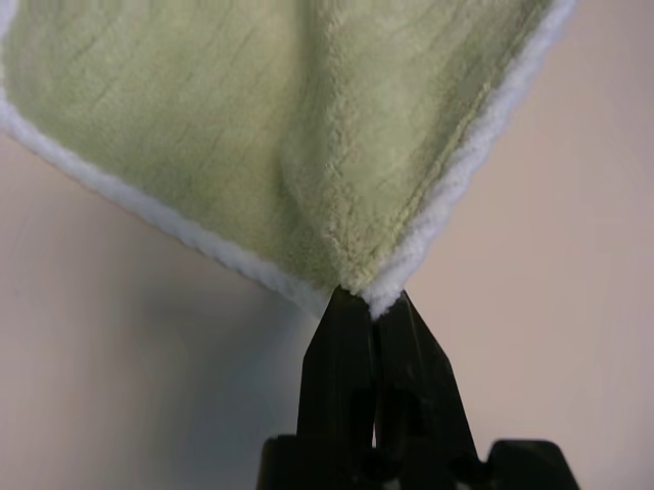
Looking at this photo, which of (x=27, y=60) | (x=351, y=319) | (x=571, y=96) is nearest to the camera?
(x=351, y=319)

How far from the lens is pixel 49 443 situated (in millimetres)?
152

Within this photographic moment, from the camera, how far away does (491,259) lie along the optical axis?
7.34 inches

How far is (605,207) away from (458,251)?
81 millimetres

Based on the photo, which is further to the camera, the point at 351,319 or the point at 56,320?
the point at 56,320

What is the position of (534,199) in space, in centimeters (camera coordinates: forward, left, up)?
(19.2, -9.9, 2.3)

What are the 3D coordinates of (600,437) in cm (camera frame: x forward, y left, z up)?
(18.7, -12.7, -8.9)

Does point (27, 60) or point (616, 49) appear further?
point (616, 49)

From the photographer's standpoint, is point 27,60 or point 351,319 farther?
point 27,60

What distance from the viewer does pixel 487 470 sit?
0.060 metres

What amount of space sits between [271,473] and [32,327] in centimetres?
14.5

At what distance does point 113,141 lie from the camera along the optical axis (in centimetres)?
14.7

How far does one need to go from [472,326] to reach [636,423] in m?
0.094

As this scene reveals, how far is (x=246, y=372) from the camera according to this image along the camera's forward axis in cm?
16.5

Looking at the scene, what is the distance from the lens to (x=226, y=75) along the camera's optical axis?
15.3 centimetres

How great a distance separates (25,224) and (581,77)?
264mm

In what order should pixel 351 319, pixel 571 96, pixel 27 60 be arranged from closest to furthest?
pixel 351 319 < pixel 27 60 < pixel 571 96

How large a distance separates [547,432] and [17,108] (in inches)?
10.16

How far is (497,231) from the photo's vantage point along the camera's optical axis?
0.188 meters

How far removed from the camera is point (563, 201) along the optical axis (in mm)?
194

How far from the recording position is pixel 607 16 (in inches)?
8.13

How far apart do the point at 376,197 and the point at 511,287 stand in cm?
10.4

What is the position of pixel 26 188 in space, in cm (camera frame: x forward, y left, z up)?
(15.8, 12.1, 2.4)
